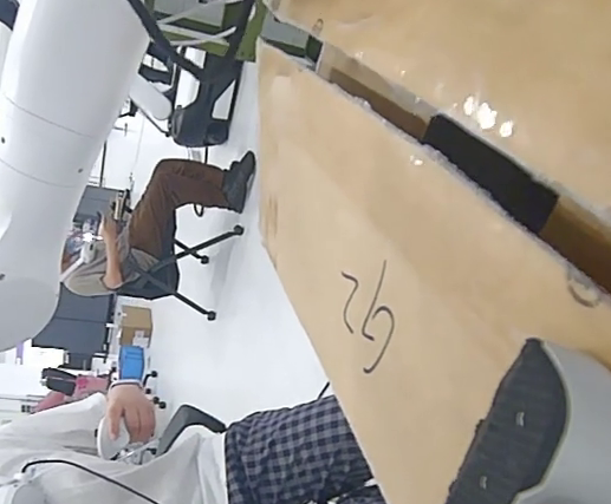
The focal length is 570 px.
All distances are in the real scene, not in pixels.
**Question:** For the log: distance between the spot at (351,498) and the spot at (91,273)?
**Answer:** 2.27 meters

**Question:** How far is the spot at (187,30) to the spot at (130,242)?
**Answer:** 1.14 meters

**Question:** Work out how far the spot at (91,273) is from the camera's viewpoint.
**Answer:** 2.76 meters

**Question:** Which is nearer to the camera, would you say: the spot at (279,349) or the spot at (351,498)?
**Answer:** The spot at (351,498)

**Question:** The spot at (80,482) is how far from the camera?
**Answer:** 0.84 meters

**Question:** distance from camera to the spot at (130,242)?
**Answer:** 2.74 meters

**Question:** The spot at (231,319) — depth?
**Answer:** 2.84 meters

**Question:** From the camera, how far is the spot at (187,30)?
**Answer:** 1.96 meters

